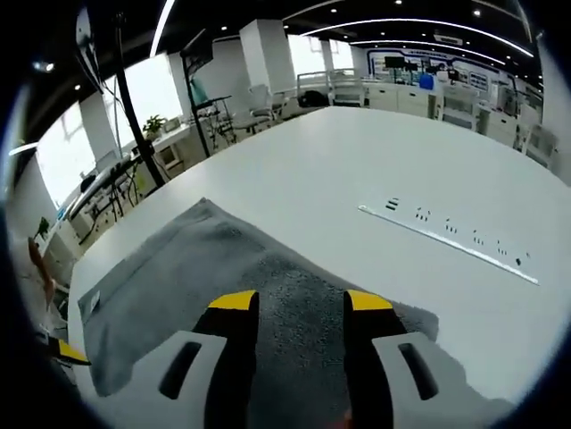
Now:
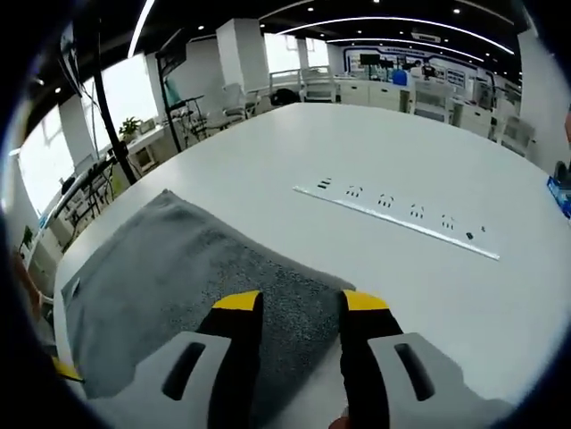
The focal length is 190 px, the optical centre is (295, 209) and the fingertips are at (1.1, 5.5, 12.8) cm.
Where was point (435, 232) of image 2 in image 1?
[475, 251]
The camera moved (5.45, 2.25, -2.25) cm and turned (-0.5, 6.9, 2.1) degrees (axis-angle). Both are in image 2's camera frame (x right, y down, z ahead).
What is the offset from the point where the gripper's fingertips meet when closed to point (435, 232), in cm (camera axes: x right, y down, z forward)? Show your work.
Match in image 1: (475, 251)
Lens distortion: too large to triangulate
Depth by eye ≈ 16.6 cm
Right of the camera ≈ 15.4 cm
Down from the camera ≈ 2.6 cm
From the fingertips = (right, down, depth) - fingertips = (15.4, 2.6, 16.6) - (1.1, 5.5, 12.8) = (14.3, -2.9, 3.8) cm
If I closed now, would that point be between the fingertips? no
